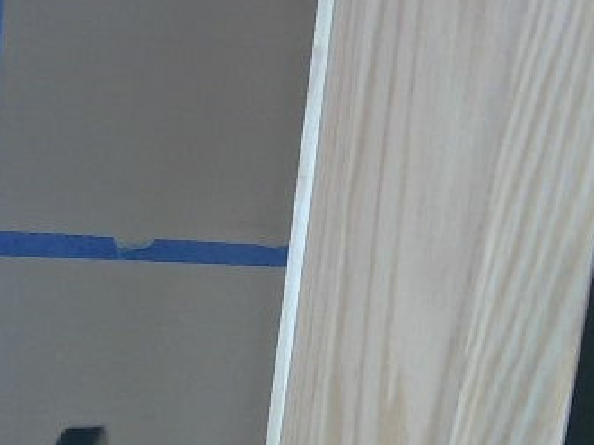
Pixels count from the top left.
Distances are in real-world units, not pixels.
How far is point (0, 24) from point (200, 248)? About 0.119 m apart.
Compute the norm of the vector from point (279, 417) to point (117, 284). Looks like 0.095 m.
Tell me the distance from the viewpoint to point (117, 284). Depth: 0.351 m.
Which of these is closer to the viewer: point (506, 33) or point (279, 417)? Point (506, 33) sits closer.
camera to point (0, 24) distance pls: 0.314 m from the camera.
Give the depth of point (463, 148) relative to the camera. I'd say 0.250 m.
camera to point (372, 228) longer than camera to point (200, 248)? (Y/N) N
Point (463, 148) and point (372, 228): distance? Somewhere around 0.063 m.
